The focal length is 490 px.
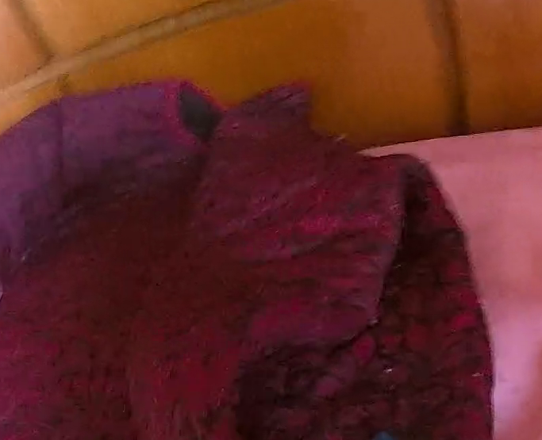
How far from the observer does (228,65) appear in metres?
0.50

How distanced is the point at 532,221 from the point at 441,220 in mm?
92

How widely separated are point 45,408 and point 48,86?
15.24 inches

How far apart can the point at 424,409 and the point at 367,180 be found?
0.16m

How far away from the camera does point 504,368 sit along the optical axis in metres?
0.24

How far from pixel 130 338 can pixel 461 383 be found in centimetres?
19.8

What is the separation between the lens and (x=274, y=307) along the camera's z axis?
26.7 centimetres

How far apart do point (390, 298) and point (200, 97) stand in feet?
0.95

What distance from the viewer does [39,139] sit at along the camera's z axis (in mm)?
444

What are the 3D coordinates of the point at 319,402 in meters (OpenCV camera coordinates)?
(0.027, 0.092, 0.238)

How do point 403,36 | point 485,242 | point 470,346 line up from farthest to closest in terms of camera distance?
point 403,36
point 485,242
point 470,346

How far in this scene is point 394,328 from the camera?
0.26 meters

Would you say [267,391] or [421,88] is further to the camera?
[421,88]

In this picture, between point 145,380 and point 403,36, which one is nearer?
point 145,380

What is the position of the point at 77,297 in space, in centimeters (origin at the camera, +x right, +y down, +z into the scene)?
(-14.5, 5.7, 34.5)

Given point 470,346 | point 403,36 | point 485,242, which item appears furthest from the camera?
point 403,36

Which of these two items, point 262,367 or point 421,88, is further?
point 421,88

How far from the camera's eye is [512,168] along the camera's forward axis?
15.60 inches

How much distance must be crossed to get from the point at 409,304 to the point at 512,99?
1.148 feet

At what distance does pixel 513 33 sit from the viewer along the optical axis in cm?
44.1

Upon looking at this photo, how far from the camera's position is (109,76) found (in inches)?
20.02

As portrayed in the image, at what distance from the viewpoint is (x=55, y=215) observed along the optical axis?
0.46m

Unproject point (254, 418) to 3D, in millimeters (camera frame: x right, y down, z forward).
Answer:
(-7, 102, 238)
